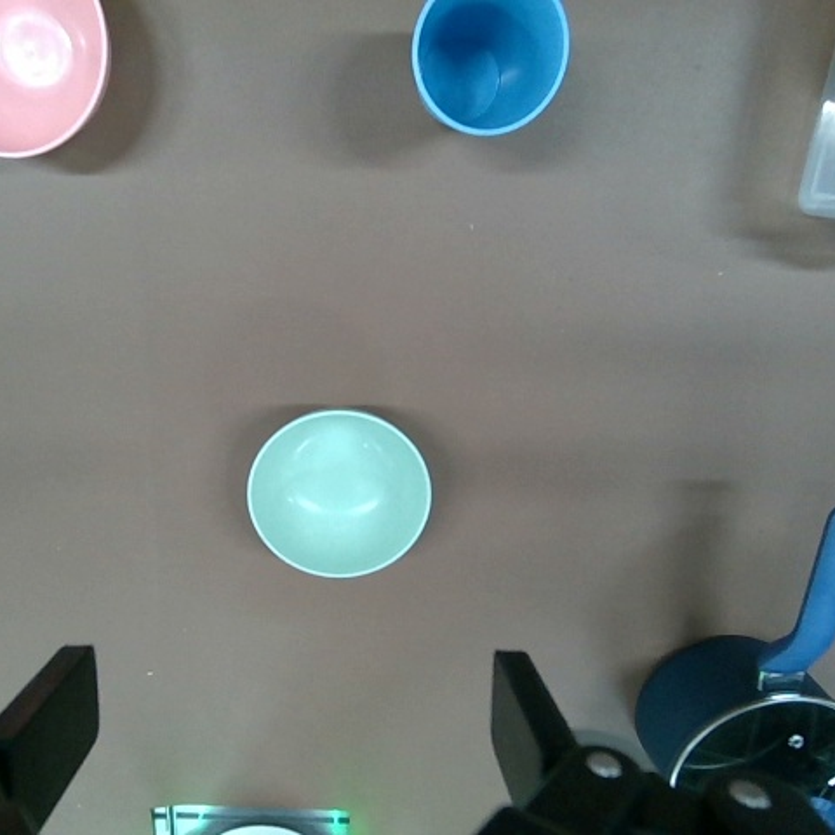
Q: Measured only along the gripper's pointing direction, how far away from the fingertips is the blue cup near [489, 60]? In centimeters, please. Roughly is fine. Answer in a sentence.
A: The axial distance from the jaws to the blue cup near [489, 60] is 32cm.
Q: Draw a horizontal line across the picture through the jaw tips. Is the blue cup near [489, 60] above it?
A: Yes.
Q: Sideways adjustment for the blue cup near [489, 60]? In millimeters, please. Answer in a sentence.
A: The side-to-side move that centers the gripper on the blue cup near [489, 60] is 111mm right.
